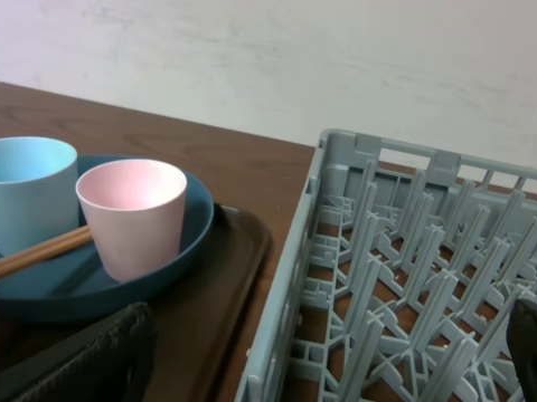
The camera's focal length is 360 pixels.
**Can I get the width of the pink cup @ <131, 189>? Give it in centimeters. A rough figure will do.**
7 cm

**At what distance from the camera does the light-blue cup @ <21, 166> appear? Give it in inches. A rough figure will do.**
12 in

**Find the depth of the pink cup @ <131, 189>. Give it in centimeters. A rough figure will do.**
30 cm

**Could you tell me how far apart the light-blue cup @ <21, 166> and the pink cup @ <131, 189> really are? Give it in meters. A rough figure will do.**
0.09 m

